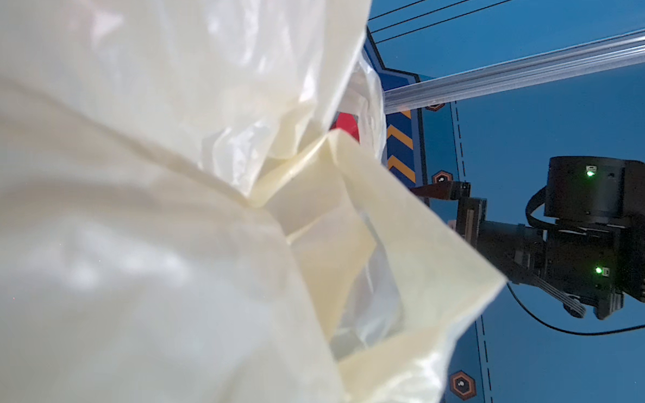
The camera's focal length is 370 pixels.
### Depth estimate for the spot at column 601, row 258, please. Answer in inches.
It's about 16.1 in away.

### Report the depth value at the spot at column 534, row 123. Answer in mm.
About 903 mm from the camera.

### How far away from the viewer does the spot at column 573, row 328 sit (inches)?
It's 30.7 in away.

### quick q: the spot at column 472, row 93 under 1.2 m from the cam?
Yes

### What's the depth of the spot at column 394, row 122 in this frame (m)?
Depth: 1.022 m.

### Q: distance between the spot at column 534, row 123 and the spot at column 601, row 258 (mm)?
Straight line: 570 mm.

